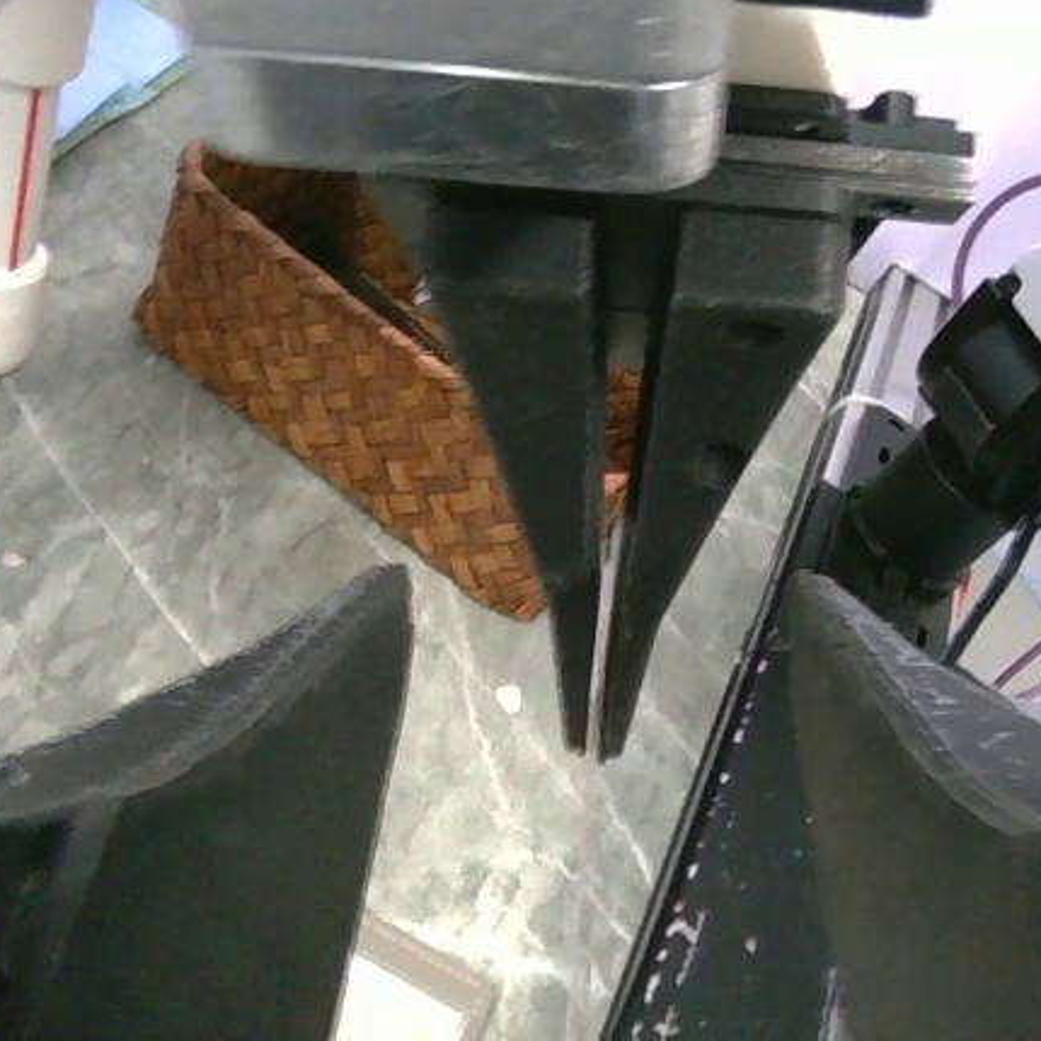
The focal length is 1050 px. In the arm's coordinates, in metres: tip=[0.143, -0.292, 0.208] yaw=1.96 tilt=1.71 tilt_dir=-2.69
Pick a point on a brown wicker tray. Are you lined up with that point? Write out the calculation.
Brown wicker tray: pixel (298, 352)
Spot straight below the gripper: (284, 1035)
Gap right in the image ≈ -0.058 m
Gap up in the image ≈ 0.191 m
Image right, in the arm's axes = (cos(yaw), sin(yaw)) = (cos(1.96), sin(1.96)) = (-0.379, 0.925)
Image up, in the arm's axes = (-sin(yaw), cos(yaw)) = (-0.925, -0.379)
Move = gap right · image right + gap up · image up = -0.058 · (-0.379, 0.925) + 0.191 · (-0.925, -0.379) = (-0.155, -0.126) m
New position = tip + move = (0.143, -0.292) + (-0.155, -0.126) = (-0.012, -0.418) m
Length of the move = √((-0.155)² + (-0.126)²) = 0.200 m
Lined up (within 0.02 m)? 0.200 ≥ 0.02, so no
